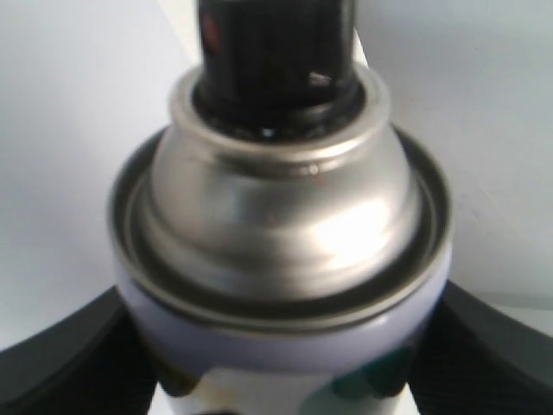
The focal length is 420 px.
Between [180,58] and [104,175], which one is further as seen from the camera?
[180,58]

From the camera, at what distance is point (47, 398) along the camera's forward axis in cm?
6.6

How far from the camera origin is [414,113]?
1.742 feet

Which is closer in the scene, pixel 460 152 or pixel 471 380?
pixel 471 380

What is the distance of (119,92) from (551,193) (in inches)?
18.16

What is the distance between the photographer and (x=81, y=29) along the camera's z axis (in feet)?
0.694

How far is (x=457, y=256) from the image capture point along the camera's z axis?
552 millimetres

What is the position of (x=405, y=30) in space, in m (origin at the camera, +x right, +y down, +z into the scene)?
(0.152, -0.185, 0.503)

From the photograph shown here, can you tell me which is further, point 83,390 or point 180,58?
point 180,58

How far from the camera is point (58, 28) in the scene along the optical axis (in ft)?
0.666

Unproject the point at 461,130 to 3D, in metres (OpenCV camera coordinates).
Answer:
(0.220, -0.068, 0.506)

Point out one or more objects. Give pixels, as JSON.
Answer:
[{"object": "spray can", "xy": [285, 337]}]

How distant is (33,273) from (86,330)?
0.115 metres

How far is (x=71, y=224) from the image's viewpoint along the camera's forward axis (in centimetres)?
19.1

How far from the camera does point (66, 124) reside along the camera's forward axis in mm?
198

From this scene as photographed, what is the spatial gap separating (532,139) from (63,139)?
464mm

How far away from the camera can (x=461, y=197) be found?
52.8 cm

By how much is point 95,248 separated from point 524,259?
0.493m
